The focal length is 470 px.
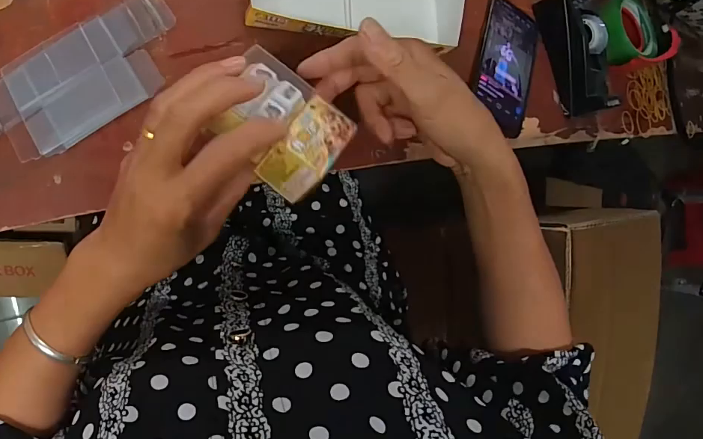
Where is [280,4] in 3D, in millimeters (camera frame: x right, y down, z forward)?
(-59, -212, 418)

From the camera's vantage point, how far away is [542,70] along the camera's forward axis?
0.528m

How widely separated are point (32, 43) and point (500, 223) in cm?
42.8

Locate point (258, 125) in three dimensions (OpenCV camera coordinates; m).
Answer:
(-0.049, -0.052, 0.247)

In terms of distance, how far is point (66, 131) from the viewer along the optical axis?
34.1cm

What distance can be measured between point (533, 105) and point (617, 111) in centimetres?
17.0

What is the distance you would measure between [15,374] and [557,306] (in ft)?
1.411

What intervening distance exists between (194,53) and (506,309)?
0.350m

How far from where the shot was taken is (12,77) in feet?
1.049

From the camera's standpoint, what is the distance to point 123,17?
0.357m

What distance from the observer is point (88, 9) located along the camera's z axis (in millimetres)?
346

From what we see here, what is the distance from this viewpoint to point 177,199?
0.764 ft

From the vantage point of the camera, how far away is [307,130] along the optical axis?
0.275 meters

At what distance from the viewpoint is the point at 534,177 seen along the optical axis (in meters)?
1.225

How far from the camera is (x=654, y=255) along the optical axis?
57.1 centimetres

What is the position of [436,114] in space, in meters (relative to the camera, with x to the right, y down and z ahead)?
(0.056, -0.065, 0.286)
